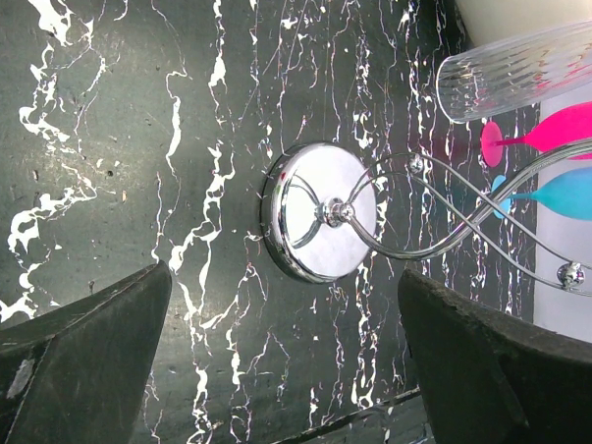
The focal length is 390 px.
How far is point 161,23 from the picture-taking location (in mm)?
297

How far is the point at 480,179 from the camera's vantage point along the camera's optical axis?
627mm

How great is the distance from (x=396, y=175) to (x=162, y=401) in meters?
0.359

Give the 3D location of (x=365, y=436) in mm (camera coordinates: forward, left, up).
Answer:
(460, -84, -258)

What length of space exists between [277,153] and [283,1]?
0.149 meters

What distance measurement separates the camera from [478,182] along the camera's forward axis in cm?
62.2

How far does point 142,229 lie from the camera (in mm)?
290

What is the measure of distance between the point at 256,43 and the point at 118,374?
1.064 feet

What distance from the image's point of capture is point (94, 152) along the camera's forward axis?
0.880 feet

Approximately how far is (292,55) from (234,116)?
9.6 cm

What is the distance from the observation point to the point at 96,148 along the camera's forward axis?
0.883 ft

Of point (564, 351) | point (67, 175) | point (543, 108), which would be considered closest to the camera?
point (564, 351)

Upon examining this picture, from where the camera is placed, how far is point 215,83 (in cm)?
32.7

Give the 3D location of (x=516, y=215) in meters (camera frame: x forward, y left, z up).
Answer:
(0.717, -0.409, 0.012)

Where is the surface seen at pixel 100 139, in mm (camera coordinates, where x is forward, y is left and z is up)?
(271, 140, 59)

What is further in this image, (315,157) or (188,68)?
(315,157)

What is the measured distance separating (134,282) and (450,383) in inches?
3.84

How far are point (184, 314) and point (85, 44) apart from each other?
21.3 centimetres

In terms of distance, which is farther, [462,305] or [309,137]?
[309,137]

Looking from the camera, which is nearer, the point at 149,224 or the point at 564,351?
the point at 564,351

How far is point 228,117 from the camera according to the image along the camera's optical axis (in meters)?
0.335

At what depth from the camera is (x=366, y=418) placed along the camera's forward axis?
1.512 ft

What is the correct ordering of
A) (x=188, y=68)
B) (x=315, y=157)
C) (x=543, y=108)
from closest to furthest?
(x=188, y=68) → (x=315, y=157) → (x=543, y=108)
